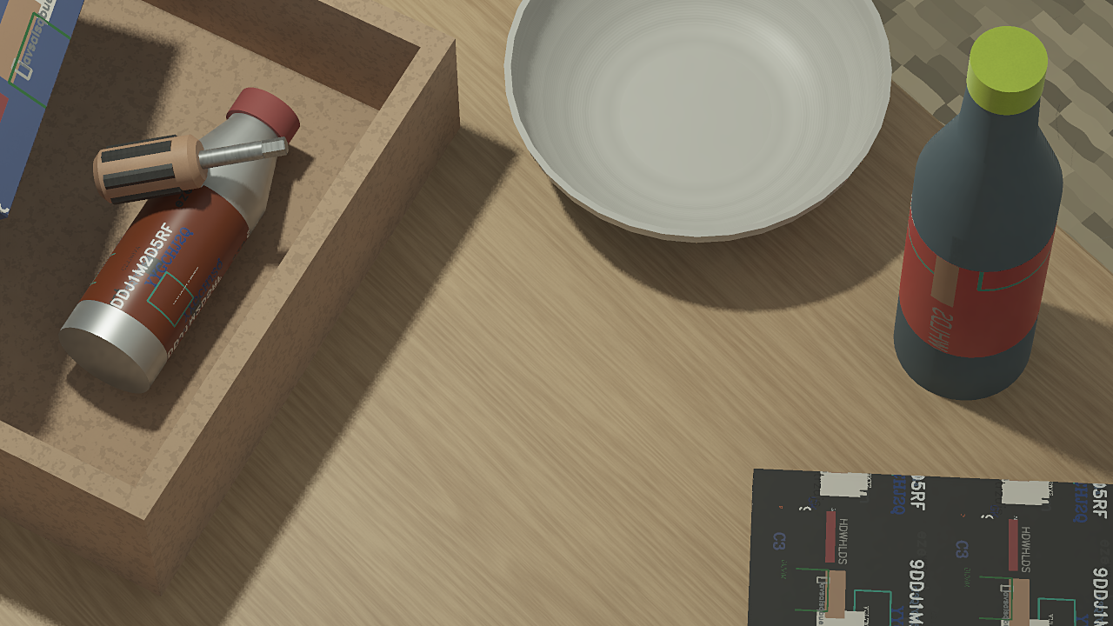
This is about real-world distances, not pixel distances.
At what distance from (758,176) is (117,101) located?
11.36 inches

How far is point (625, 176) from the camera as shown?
72.90 inches

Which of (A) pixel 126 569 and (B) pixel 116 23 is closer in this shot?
(A) pixel 126 569

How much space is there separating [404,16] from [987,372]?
0.293 metres

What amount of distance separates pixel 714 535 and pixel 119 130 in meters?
0.328

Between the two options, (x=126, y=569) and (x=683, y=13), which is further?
(x=683, y=13)

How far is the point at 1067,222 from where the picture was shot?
264.1cm

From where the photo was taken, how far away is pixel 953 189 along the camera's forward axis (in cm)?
167.1

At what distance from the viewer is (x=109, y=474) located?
5.862 feet

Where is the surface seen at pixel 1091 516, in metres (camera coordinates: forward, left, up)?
(1.759, -0.225, -0.086)

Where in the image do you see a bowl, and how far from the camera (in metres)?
[697,107], 1.869 metres

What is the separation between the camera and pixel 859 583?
1.746 m

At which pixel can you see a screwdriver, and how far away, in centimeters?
(169, 165), 178.1 centimeters

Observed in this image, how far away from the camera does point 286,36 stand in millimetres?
1856

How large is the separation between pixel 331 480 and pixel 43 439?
12.5 centimetres

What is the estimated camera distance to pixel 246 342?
5.691 ft

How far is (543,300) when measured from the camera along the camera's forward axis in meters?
1.828

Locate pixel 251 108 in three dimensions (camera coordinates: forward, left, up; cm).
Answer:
(182.8, 13.3, 8.9)
